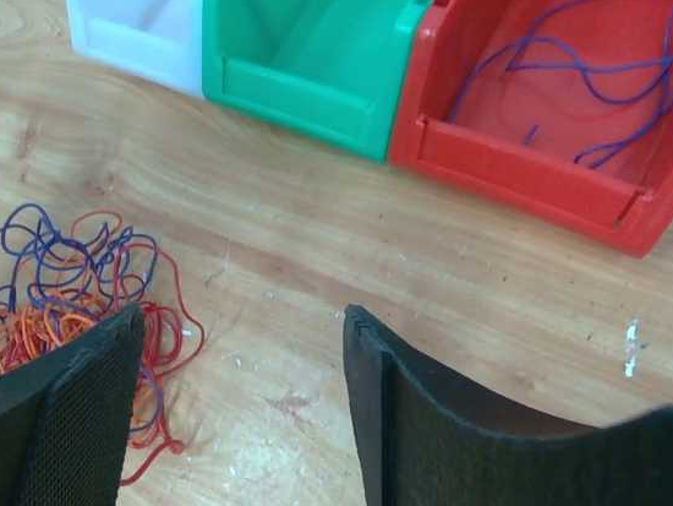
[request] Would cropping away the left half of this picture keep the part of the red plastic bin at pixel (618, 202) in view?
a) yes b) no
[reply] a
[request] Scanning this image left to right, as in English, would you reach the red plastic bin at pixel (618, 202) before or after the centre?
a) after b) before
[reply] a
